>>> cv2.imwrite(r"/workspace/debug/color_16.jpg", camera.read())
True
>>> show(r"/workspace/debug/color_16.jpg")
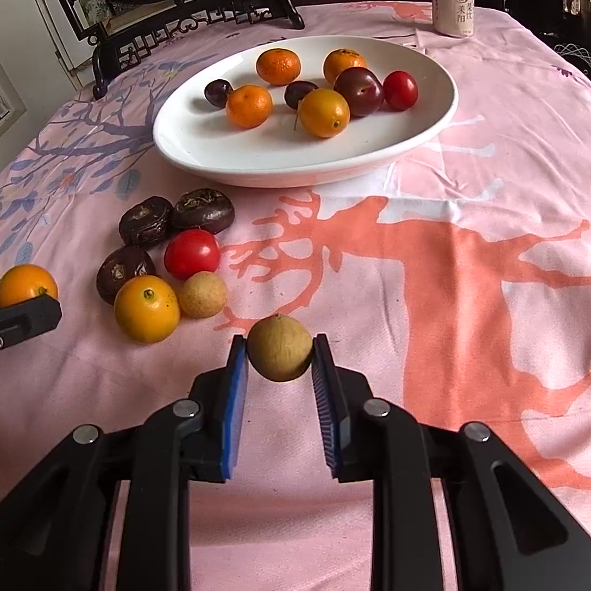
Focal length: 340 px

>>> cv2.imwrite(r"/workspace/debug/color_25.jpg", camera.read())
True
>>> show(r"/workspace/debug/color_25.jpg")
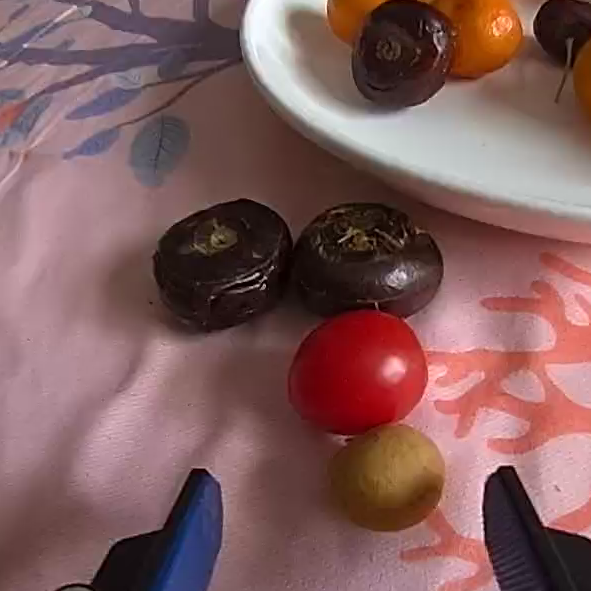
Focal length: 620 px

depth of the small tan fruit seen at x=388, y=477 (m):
0.126
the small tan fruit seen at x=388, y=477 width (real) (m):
0.025
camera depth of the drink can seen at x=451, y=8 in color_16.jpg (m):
0.324
